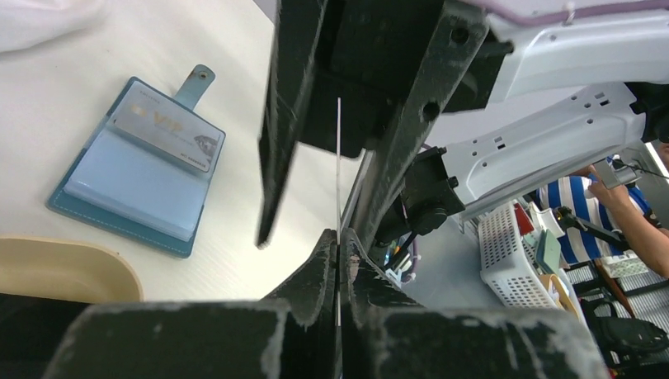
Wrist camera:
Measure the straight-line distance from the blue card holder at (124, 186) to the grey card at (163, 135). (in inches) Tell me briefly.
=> I'd say 2.5 inches.
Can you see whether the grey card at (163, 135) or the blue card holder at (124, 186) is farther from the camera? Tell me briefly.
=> It would be the grey card.
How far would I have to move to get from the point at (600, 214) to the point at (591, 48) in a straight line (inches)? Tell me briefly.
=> About 52.1 inches.
